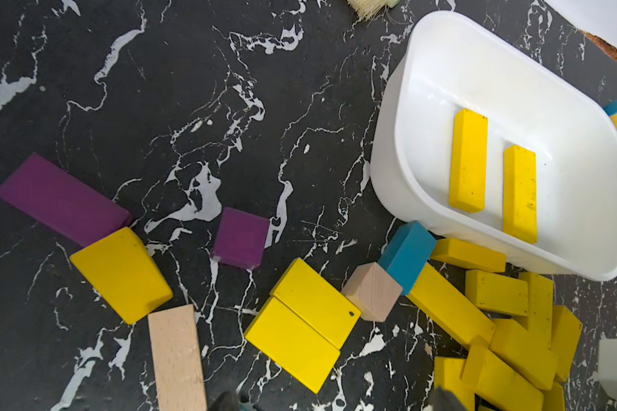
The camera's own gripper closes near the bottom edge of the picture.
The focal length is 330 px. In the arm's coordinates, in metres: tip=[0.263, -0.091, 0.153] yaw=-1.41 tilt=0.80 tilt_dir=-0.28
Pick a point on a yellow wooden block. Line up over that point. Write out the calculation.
Yellow wooden block: pixel (280, 334)
Spot straight below the gripper: (252, 351)
Gap right in the picture ≈ 0.014 m
Gap up in the picture ≈ 0.011 m
Picture right, in the arm's axes = (cos(yaw), sin(yaw)) = (cos(-1.41), sin(-1.41)) = (0.160, -0.987)
Picture up, in the arm's axes = (-sin(yaw), cos(yaw)) = (0.987, 0.160)
Move = gap right · picture right + gap up · picture up = 0.014 · (0.160, -0.987) + 0.011 · (0.987, 0.160) = (0.013, -0.012) m
Target = tip + move = (0.263, -0.091) + (0.013, -0.012) = (0.276, -0.103) m
Distance to move = √(0.013² + (-0.012)²) = 0.018 m
Lined up to begin with (within 0.02 m)? 0.018 < 0.02, so yes
